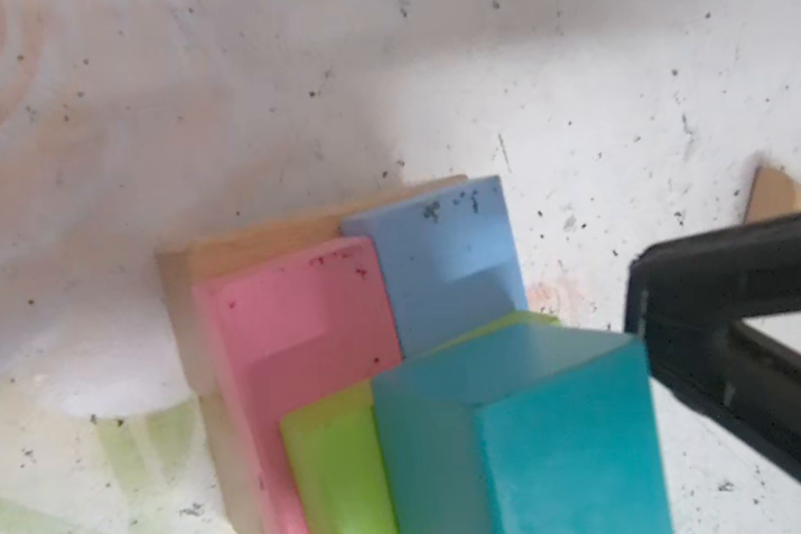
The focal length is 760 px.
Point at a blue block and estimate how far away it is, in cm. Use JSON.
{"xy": [515, 422], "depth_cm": 9.2}
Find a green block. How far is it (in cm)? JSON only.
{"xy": [328, 432], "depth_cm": 11.2}
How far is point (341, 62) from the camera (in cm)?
17.2
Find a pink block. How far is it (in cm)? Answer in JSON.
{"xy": [299, 320], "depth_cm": 12.2}
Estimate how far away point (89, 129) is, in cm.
14.6
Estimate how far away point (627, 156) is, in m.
0.22
